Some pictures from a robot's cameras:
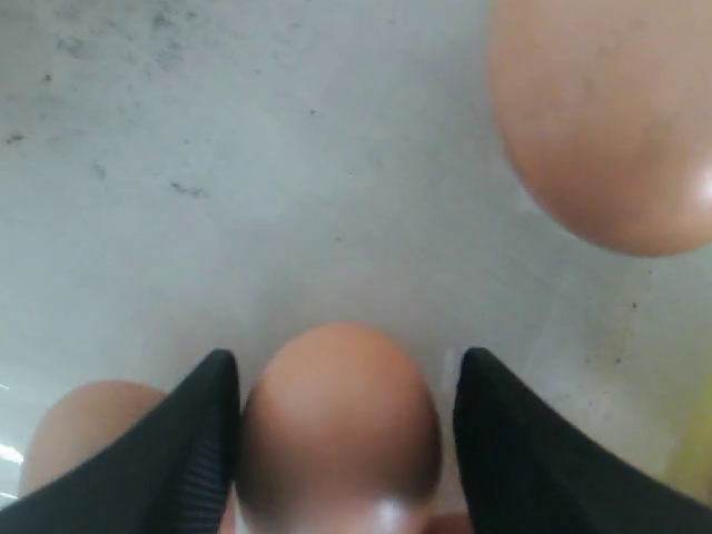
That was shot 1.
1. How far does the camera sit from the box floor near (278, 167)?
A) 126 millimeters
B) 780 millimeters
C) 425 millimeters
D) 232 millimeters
A) 126 millimeters
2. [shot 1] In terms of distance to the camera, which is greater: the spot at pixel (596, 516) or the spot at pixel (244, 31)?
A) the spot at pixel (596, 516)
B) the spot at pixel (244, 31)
B) the spot at pixel (244, 31)
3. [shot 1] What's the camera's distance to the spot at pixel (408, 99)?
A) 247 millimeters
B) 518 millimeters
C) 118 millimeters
C) 118 millimeters
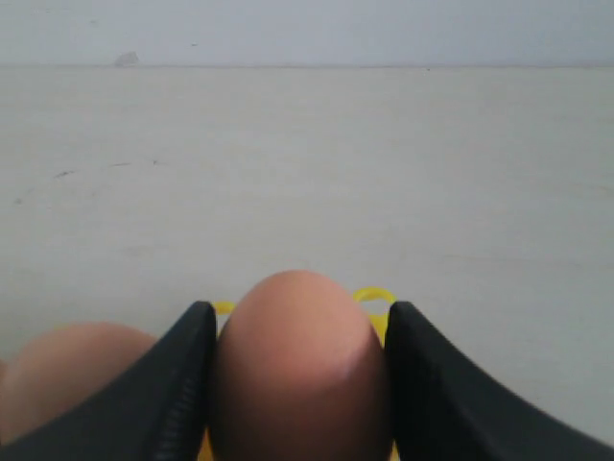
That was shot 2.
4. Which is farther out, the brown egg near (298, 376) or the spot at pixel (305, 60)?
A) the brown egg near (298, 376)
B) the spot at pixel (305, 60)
B) the spot at pixel (305, 60)
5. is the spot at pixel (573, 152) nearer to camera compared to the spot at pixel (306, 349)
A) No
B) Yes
A) No
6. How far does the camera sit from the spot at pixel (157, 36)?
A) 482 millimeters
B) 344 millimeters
B) 344 millimeters
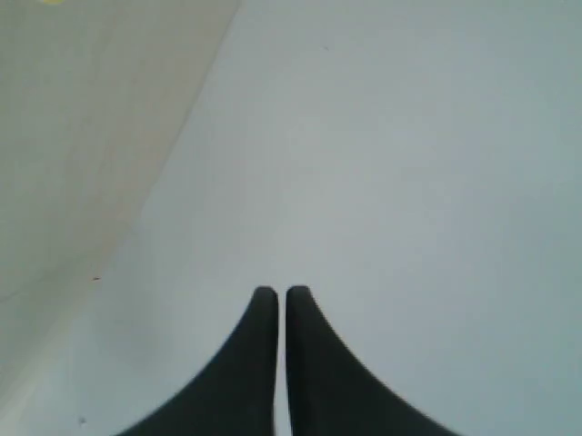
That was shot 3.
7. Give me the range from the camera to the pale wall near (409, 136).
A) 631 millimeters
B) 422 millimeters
B) 422 millimeters
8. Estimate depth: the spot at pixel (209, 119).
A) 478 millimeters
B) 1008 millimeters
A) 478 millimeters
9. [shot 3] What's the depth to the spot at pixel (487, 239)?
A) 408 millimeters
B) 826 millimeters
A) 408 millimeters
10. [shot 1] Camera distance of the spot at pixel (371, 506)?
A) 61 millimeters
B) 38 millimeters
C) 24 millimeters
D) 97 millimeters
D) 97 millimeters
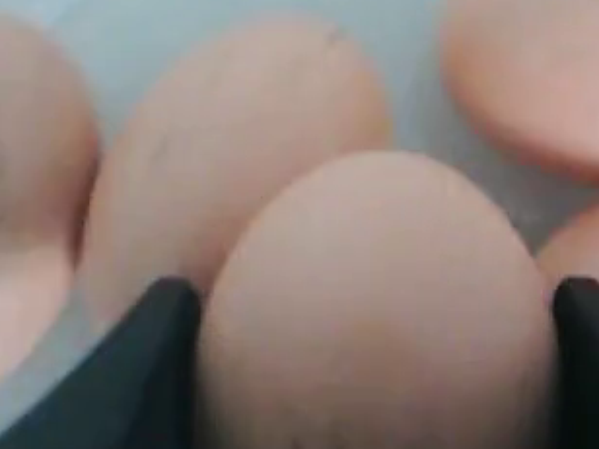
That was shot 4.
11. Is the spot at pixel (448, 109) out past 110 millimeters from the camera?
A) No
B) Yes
B) Yes
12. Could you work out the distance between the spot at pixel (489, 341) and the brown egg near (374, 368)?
12 millimeters
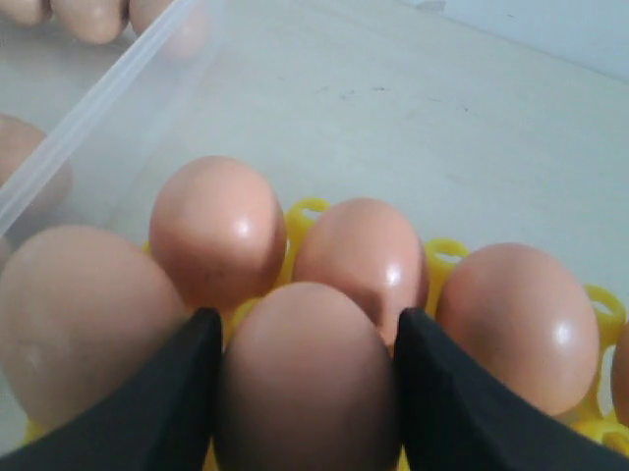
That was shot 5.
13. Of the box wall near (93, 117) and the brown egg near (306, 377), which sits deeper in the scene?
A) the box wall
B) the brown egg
A) the box wall
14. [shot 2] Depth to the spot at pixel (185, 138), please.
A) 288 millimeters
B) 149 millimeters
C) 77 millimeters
A) 288 millimeters
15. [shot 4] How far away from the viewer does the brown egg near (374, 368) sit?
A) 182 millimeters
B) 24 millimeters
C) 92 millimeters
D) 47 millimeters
C) 92 millimeters
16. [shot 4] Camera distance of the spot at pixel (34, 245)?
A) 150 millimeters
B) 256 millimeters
A) 150 millimeters
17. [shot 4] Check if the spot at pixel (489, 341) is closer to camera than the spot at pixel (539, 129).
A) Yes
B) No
A) Yes
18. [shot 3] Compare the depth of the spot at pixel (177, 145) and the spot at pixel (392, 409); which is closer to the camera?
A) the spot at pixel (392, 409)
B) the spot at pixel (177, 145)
A) the spot at pixel (392, 409)
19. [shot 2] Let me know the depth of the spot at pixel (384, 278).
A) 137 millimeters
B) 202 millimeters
B) 202 millimeters
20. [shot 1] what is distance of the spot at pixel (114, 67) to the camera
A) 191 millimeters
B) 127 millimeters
B) 127 millimeters
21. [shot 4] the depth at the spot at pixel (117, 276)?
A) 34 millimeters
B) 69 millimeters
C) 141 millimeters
C) 141 millimeters
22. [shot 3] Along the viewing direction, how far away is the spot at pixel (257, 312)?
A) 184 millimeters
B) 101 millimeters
B) 101 millimeters
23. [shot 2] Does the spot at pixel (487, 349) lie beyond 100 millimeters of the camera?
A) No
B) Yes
B) Yes
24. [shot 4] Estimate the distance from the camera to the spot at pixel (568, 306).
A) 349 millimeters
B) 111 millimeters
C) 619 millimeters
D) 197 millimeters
B) 111 millimeters
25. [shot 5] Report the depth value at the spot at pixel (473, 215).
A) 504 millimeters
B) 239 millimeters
B) 239 millimeters
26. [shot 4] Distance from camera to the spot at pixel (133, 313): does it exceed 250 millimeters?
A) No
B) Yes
A) No
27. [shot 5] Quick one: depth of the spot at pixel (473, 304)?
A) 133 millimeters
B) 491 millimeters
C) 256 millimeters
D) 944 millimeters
A) 133 millimeters
